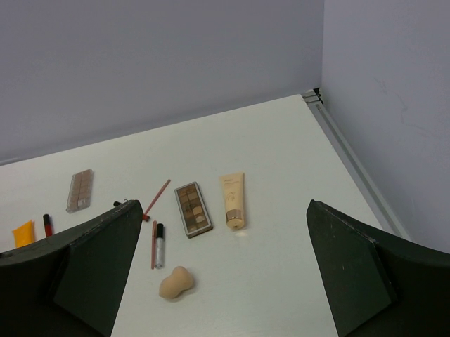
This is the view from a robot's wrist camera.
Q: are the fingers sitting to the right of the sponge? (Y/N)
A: Y
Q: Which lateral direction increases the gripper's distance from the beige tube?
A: Left
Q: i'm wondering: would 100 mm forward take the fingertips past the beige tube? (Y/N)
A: N
